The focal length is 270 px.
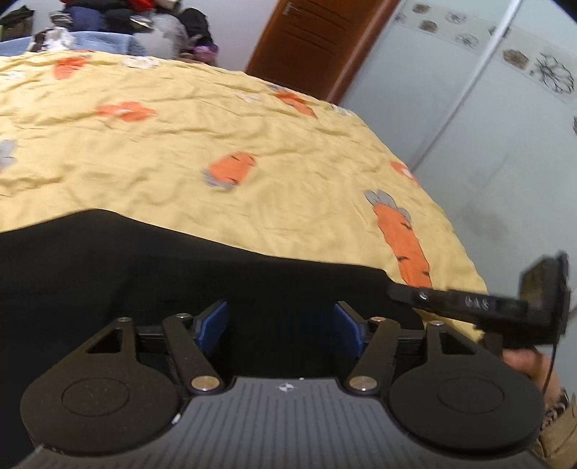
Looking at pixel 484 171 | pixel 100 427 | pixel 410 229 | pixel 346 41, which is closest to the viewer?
pixel 100 427

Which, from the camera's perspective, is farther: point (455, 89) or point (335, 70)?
point (335, 70)

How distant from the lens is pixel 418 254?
0.364 m

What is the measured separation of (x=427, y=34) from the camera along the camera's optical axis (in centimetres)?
81.9

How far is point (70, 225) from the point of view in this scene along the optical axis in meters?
0.148

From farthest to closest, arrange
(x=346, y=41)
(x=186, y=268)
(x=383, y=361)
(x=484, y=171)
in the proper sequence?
(x=346, y=41) → (x=484, y=171) → (x=186, y=268) → (x=383, y=361)

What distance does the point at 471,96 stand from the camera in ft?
2.212

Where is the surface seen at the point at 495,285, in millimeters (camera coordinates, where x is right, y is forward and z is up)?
(624, 609, -126)

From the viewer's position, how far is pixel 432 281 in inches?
13.15

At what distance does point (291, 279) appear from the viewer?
0.220 meters

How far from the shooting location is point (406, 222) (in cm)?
41.5

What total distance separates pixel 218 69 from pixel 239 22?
180.8 cm

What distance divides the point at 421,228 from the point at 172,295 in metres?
0.410

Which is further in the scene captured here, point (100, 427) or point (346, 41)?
point (346, 41)

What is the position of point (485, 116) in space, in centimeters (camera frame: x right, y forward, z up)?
(66.9, 63.2, 42.0)

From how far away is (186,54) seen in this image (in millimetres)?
1552

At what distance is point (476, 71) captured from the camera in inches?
24.93

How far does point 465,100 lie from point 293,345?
100.7 centimetres

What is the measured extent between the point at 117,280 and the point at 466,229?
89.5cm

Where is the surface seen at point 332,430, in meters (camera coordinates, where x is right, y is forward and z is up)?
(0.010, 0.045, -0.039)

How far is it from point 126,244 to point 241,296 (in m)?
0.092

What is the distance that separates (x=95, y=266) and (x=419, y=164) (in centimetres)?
103.8

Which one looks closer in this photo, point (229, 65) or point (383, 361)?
point (383, 361)
